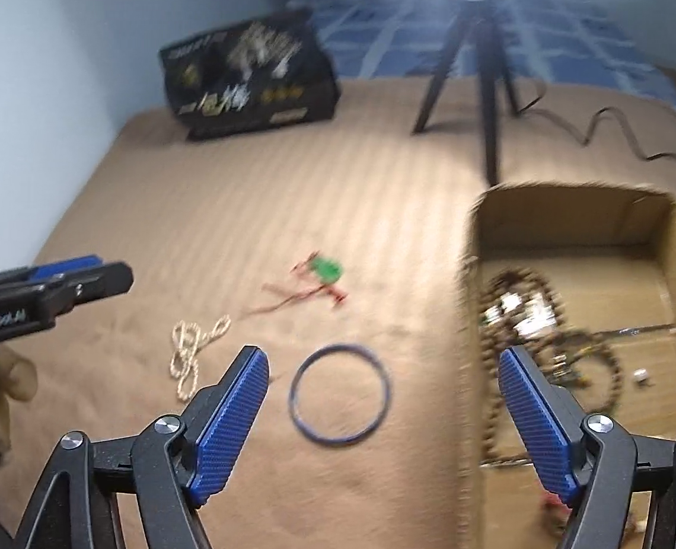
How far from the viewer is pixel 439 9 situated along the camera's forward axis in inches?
27.12

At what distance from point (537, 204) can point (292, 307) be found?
199mm

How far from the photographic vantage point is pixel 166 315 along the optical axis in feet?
1.035

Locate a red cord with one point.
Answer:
(327, 268)

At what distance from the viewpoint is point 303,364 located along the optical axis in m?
0.255

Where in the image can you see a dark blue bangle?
[339, 396]

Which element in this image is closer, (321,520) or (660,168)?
(321,520)

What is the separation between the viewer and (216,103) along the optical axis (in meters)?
0.432

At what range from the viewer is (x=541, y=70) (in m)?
0.433

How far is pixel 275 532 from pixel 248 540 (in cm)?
2.2

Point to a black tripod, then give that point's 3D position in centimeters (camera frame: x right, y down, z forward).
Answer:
(488, 76), at (12.7, -17.1, 26.2)

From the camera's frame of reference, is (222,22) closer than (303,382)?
No

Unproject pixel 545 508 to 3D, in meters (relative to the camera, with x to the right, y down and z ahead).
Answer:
(0.113, 0.138, 0.153)

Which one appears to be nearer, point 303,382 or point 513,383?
point 513,383

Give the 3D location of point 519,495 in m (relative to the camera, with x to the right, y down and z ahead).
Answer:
(0.099, 0.130, 0.163)

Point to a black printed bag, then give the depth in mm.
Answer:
(249,76), 403 mm

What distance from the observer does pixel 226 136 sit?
0.476 m

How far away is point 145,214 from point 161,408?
0.262m

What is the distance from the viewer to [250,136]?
0.460 metres

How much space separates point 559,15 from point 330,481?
3.323 ft

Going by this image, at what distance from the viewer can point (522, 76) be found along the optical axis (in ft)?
1.414
